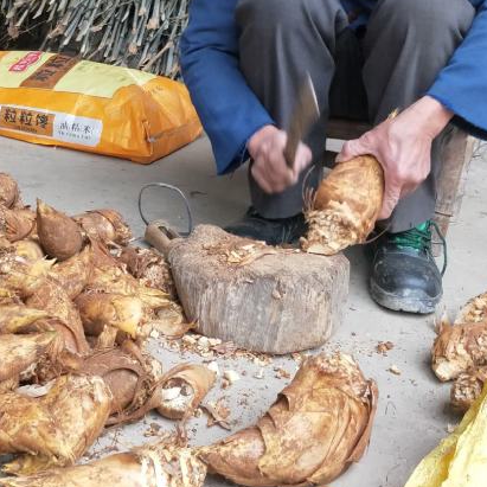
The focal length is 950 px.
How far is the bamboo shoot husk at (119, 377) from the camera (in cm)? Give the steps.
Edges: (93, 350), (138, 419)
Real size ≈ 14.5 cm
Size in pixels = √((138 - 93)² + (419 - 350)²) = 82 px
Depth = focal length · real size / size in pixels = 950 · 14.5 / 82 = 168.0 cm
